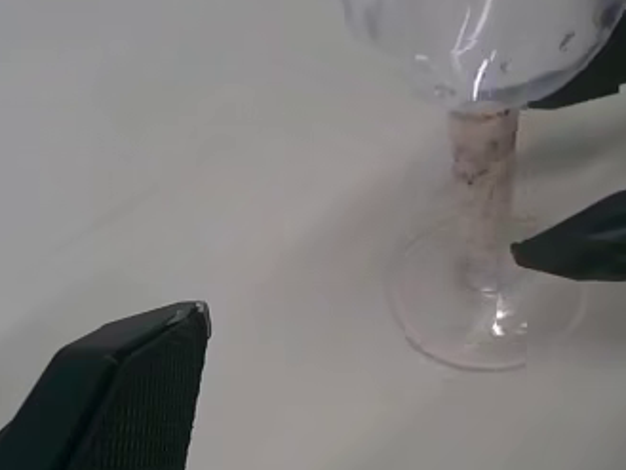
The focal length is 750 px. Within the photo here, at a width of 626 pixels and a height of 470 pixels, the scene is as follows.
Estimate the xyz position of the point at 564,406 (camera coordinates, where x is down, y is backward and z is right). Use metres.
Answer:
(0.051, -0.215, 0.074)

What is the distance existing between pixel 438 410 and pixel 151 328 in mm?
153

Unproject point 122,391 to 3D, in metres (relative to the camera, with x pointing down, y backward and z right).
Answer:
(0.015, -0.076, -0.018)

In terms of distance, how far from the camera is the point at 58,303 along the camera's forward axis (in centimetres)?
28.4

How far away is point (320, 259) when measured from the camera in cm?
27.5

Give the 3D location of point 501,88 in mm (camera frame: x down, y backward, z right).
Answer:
(-31, -158, 40)

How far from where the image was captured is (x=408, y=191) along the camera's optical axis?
0.29 metres

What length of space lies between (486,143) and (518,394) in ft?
0.27

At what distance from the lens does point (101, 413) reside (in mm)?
71

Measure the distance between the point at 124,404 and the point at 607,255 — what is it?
0.441ft

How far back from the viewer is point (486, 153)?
0.629 ft

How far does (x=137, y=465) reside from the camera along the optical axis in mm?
78

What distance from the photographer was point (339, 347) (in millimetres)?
247

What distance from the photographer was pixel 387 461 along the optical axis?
21.6cm

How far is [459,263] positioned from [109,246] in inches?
5.29

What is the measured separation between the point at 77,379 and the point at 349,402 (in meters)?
0.17

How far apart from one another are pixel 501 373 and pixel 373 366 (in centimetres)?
4.0

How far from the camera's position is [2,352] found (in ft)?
0.90

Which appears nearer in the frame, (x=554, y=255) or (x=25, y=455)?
(x=25, y=455)
